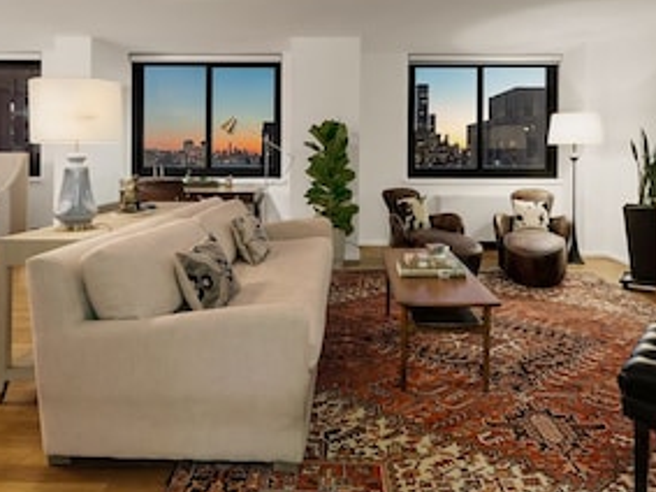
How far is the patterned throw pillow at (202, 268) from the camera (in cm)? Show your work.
Edge pixels: (194, 245), (218, 308)
Actual size ≈ 29.3 cm
Apparent size = √((218 - 194)² + (308 - 245)²) = 67 px
Focal length ≈ 570 px
Distance from the camera = focal length · actual size / apparent size = 570 · 29.3 / 67 = 249.3 cm
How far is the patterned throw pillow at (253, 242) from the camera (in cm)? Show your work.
Edge pixels: (243, 214), (258, 264)
Actual size ≈ 34.2 cm
Apparent size = √((258 - 243)² + (264 - 214)²) = 52 px
Distance from the camera = focal length · actual size / apparent size = 570 · 34.2 / 52 = 374.9 cm
